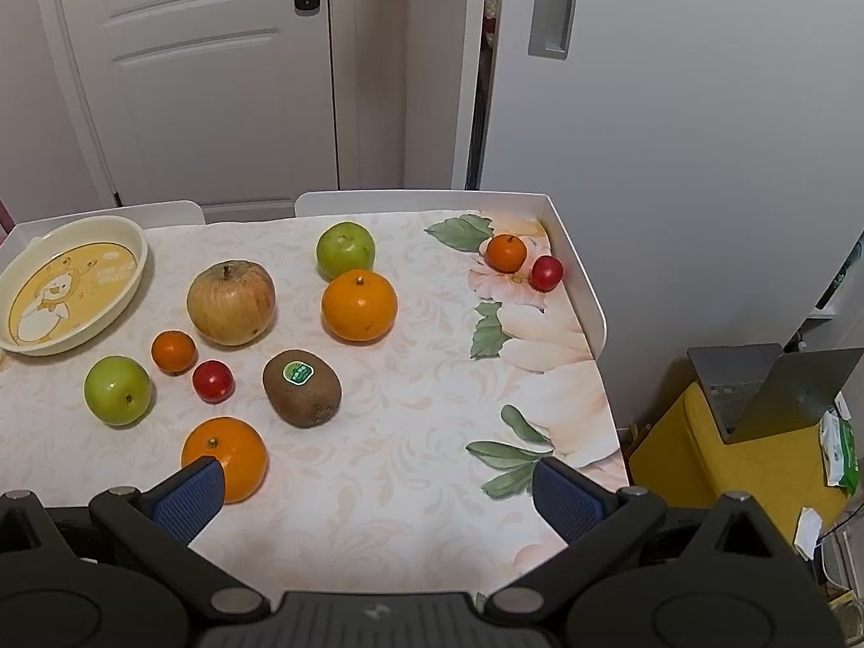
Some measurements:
Query: Going by the picture, should the cream plate seen at (125,236) be shifted left or right to make it less off-centre?
Result: right
Query: If something struck the yellow bin seen at (722,466) on its left as seen in the photo, would the yellow bin seen at (722,466) move toward the edge or the middle of the frame?
Result: the edge
